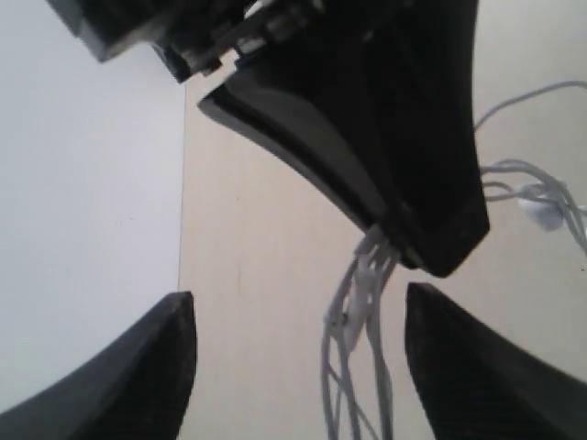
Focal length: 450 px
From the surface at (x=200, y=236), how far is the surface at (x=47, y=355), in mm? Number only.
229
Check whether the surface at (x=377, y=221) lies at a greater depth than the surface at (x=309, y=303).
nope
distance camera the surface at (x=563, y=269)
I need it in mm. Number only.
292
The surface at (x=330, y=251) closer than the surface at (x=554, y=335)?
nope
how far behind the surface at (x=47, y=355), depth-wise, is the surface at (x=200, y=236), in mm? Number only.
151
How far is it from the surface at (x=554, y=335) over to the surface at (x=309, y=303), in mm? Number only.
216
